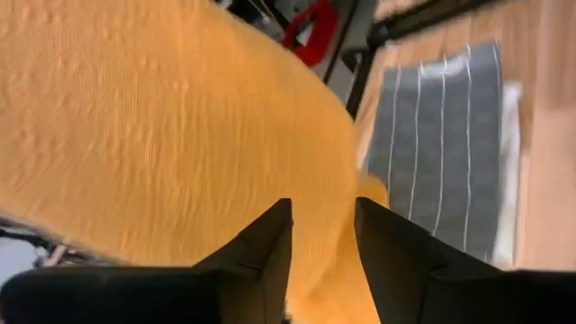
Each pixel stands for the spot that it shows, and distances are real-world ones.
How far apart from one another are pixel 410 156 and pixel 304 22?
271.5cm

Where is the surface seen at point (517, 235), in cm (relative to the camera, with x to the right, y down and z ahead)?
(23.0, 7.1, 29.2)

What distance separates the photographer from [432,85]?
0.36m

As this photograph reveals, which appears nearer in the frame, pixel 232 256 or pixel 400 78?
pixel 232 256

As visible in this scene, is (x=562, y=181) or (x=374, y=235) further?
(x=562, y=181)

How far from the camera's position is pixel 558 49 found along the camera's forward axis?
0.33 metres

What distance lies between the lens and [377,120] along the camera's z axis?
0.40m

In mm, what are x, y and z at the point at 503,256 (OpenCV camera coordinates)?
(208, 90, 281)

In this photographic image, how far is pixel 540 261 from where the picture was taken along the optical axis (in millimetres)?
271

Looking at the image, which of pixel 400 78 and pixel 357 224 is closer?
pixel 357 224

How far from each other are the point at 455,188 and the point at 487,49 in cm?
16.4

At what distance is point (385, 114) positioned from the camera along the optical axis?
1.277 feet

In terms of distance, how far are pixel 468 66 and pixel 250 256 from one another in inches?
14.60

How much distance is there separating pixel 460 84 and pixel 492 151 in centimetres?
8.6

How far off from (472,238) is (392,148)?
136 mm

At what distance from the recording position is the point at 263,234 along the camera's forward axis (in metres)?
0.08

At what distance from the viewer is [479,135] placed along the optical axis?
0.31 metres

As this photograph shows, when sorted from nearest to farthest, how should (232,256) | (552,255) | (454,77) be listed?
(232,256)
(552,255)
(454,77)

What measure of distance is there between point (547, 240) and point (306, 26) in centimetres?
276.8

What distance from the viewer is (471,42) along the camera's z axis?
421 mm

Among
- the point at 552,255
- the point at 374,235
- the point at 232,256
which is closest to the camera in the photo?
the point at 232,256

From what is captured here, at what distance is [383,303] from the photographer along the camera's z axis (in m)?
0.08

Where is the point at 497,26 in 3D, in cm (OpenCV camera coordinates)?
(28.6, -19.1, 39.8)
